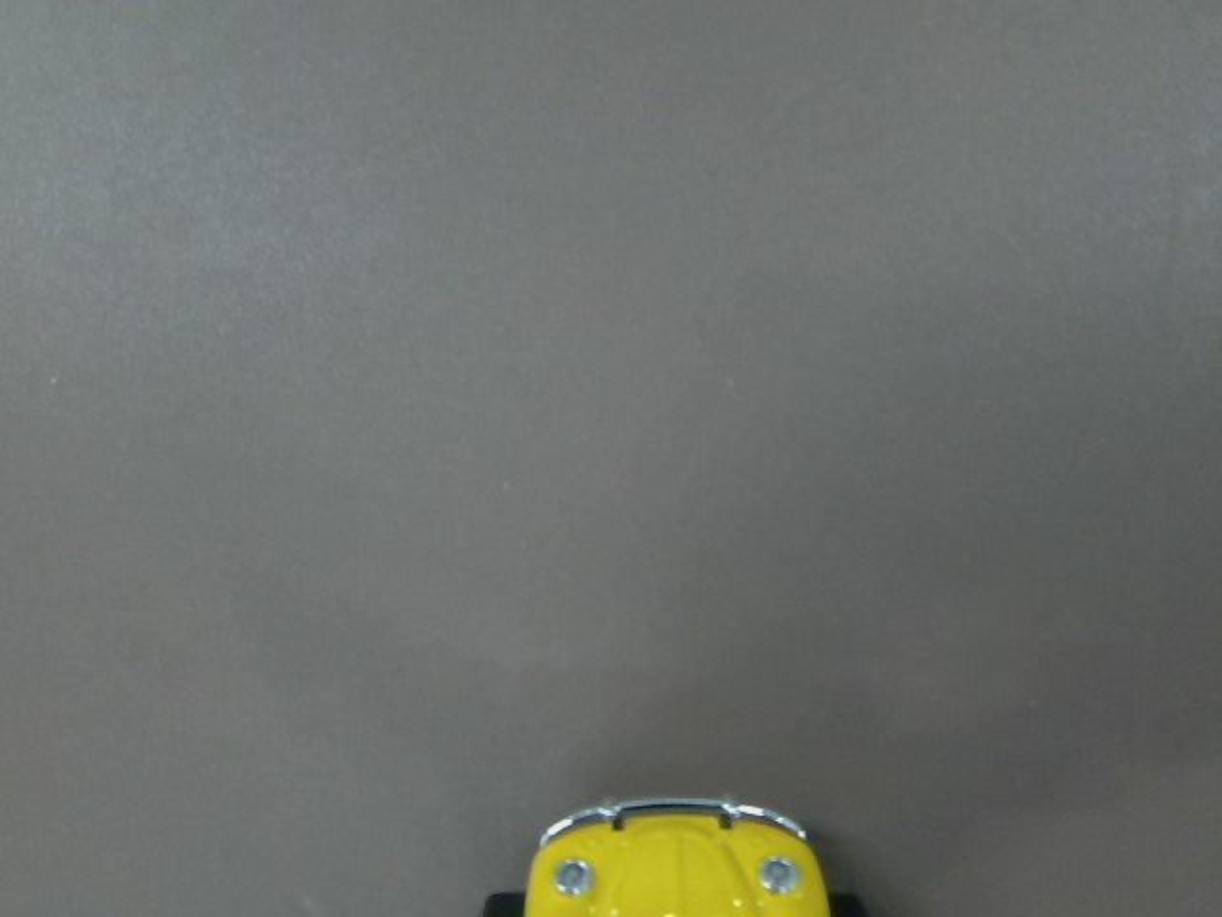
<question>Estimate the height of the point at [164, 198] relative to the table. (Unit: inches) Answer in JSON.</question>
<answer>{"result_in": 0.0}</answer>
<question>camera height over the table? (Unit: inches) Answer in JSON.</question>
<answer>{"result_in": 6.7}</answer>
